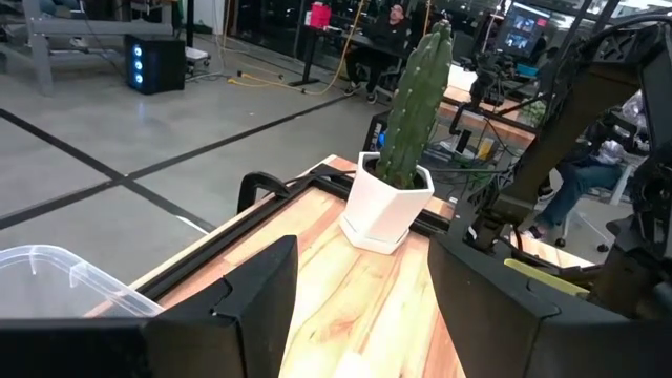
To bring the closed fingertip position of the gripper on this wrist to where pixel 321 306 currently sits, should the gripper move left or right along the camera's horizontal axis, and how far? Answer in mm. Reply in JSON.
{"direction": "left", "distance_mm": 33}

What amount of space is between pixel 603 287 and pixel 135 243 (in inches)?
73.05

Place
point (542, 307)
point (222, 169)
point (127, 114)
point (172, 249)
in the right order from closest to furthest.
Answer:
point (542, 307) < point (172, 249) < point (222, 169) < point (127, 114)

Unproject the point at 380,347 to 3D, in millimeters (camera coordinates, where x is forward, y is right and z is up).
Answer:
(440, 55, -201)

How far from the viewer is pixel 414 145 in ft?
1.782

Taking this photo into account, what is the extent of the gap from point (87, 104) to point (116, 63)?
92.3cm

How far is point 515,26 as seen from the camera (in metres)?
2.575

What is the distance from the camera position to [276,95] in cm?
427.4

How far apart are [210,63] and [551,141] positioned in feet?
16.845

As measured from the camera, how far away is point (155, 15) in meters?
3.568

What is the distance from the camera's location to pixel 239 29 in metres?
5.487

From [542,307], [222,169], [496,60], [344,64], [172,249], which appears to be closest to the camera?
[542,307]

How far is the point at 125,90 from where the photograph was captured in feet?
10.861

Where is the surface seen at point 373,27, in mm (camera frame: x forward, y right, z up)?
(4193, 436, 2039)

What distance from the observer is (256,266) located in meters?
0.080

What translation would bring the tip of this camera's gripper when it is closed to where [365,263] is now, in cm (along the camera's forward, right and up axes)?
(46.7, 3.7, -10.0)

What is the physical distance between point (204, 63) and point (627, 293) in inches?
198.82

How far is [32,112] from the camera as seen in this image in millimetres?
2522

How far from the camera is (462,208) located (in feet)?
2.518

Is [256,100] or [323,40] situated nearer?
[256,100]

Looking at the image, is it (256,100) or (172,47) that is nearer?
(172,47)

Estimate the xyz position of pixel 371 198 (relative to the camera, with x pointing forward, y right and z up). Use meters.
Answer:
(0.558, 0.054, -0.010)

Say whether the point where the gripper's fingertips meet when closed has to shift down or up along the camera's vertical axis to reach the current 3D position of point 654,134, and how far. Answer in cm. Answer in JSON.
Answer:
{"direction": "up", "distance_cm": 6.8}

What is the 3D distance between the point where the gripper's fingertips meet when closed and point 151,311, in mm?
205

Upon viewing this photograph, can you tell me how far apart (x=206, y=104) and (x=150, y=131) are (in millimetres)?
888

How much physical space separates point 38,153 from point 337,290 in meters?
2.519

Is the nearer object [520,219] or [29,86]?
[520,219]
